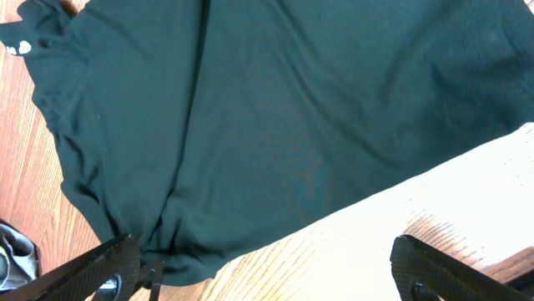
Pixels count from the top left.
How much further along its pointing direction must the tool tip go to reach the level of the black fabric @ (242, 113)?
0.22 m

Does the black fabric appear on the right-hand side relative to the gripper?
no

